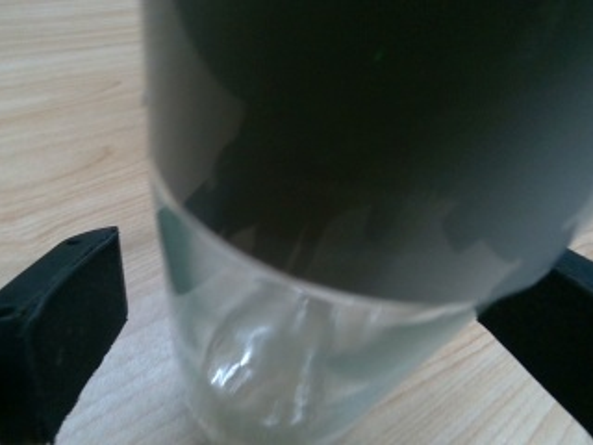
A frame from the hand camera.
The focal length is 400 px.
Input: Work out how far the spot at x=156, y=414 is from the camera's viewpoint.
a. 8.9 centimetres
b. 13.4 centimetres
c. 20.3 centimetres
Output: b. 13.4 centimetres
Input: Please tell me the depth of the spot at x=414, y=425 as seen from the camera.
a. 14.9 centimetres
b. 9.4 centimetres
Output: a. 14.9 centimetres
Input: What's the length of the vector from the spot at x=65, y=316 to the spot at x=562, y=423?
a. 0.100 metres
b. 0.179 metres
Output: b. 0.179 metres
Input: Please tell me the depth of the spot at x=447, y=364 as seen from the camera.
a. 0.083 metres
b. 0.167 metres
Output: b. 0.167 metres
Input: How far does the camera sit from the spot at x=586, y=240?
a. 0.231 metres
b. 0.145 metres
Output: a. 0.231 metres
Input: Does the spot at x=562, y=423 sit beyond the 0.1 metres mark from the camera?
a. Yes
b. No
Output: a. Yes
